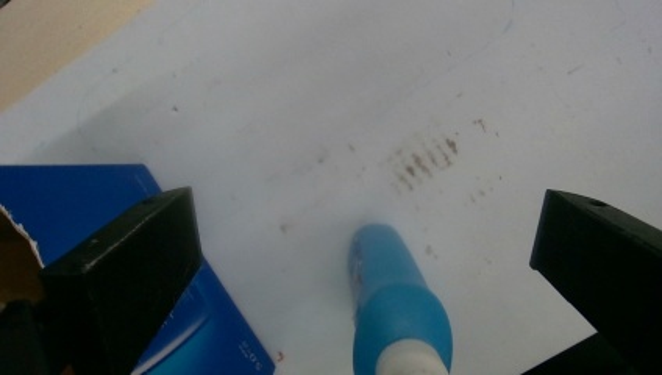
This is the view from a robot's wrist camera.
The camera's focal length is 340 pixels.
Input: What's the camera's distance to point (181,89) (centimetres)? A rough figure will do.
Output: 32 centimetres
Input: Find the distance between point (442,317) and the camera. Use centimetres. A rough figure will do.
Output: 18 centimetres
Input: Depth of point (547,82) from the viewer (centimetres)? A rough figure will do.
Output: 31 centimetres
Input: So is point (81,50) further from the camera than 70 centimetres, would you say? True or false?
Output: False
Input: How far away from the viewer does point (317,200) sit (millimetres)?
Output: 331 millimetres
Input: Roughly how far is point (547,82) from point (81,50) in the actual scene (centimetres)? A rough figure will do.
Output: 44 centimetres
